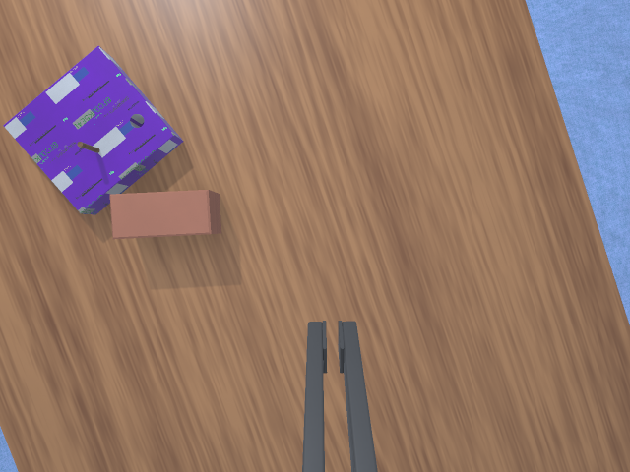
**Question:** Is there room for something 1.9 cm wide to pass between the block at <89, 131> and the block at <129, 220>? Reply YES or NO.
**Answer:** NO

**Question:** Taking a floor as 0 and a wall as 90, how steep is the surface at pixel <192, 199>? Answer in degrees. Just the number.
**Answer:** 0

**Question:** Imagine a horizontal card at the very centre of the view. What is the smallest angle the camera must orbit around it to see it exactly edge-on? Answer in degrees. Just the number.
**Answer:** 88

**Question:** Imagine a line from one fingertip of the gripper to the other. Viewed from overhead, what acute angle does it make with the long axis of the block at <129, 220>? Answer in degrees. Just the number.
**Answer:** 2

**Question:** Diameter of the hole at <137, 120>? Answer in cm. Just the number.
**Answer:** 1.2

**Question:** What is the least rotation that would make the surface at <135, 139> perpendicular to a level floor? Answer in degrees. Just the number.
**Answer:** 90

